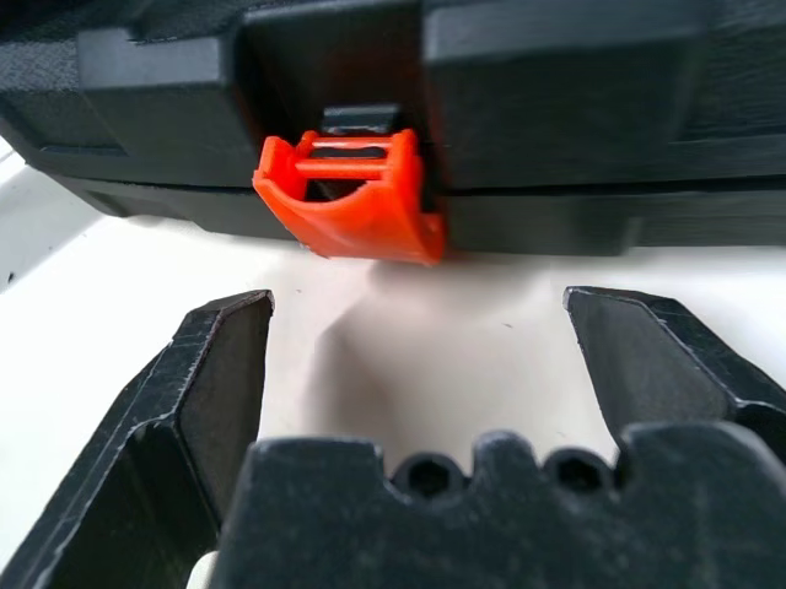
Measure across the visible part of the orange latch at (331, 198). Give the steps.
True span ≈ 2.7 cm
Edges: (263, 200), (423, 196)
Span in the image = √((423 − 263)² + (200 − 196)²) = 160 px
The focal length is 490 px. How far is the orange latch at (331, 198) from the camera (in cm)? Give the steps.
Distance from the camera = focal length × true span ÷ span in the image = 490 × 2.7 ÷ 160 = 8.3 cm
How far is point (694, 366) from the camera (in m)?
0.065
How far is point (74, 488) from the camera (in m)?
0.053
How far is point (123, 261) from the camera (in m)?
0.158
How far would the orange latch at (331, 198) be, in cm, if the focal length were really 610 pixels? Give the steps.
Distance from the camera = focal length × true span ÷ span in the image = 610 × 2.7 ÷ 160 = 10.3 cm
